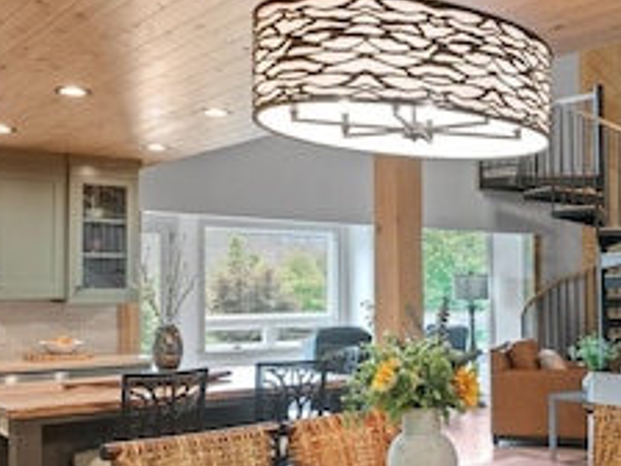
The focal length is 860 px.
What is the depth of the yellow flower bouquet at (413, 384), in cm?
204.3
